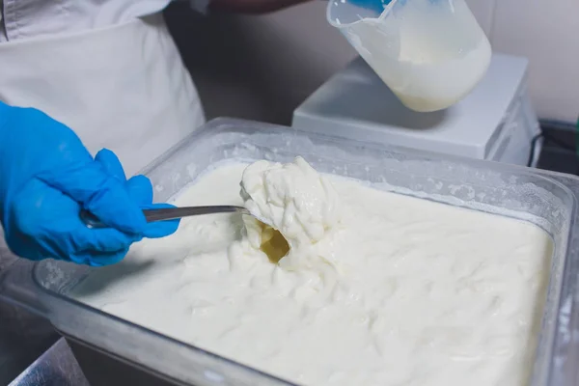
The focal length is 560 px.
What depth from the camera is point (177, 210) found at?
73cm

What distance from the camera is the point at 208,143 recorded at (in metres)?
1.08

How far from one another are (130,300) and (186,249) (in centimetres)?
13

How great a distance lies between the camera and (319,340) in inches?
27.2

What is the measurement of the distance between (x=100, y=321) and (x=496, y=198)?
62 centimetres

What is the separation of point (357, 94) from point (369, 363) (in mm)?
612

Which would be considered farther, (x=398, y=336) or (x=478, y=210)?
(x=478, y=210)

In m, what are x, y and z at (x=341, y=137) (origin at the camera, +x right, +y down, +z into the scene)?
(0.09, -0.10, 0.99)

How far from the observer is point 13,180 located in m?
0.66

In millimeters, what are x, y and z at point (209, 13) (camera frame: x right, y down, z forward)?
(-229, -514, 1605)

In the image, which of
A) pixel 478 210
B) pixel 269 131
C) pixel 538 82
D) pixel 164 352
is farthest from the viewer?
pixel 538 82

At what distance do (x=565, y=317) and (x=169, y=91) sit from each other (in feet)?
2.76

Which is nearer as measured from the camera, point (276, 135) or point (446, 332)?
point (446, 332)

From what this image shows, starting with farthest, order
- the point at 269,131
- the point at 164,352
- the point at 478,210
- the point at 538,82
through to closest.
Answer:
the point at 538,82 > the point at 269,131 > the point at 478,210 > the point at 164,352

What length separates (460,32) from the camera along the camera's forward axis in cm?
94

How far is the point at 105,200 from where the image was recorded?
26.1 inches

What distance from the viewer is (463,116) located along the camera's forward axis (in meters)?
1.01

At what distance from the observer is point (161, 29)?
3.79ft

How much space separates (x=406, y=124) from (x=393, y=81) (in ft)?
0.31

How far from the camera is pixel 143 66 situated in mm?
1082

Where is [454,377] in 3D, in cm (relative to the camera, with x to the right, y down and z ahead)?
(19, 21, 63)

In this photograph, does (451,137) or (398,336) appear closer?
(398,336)

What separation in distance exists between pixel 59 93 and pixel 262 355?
600mm
